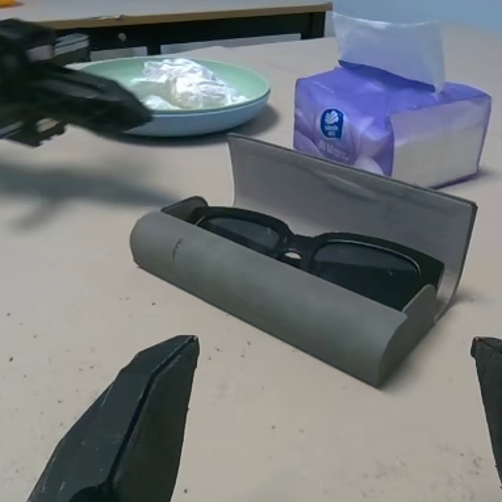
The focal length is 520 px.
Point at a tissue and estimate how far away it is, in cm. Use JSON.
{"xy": [384, 113], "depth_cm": 35.1}
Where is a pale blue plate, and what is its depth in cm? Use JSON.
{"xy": [217, 120], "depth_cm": 44.3}
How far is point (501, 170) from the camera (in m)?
0.420
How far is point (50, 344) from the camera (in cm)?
22.1
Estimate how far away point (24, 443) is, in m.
0.178
